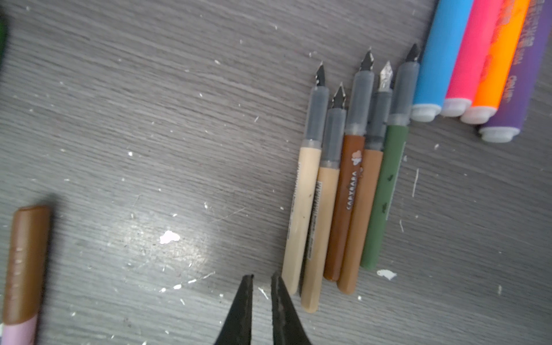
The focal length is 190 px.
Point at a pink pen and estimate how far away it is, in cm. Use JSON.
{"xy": [486, 10], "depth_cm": 10.2}
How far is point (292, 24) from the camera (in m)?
0.111
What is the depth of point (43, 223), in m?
0.100
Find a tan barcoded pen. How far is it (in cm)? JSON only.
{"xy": [332, 143], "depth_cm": 10.6}
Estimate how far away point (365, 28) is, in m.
0.114
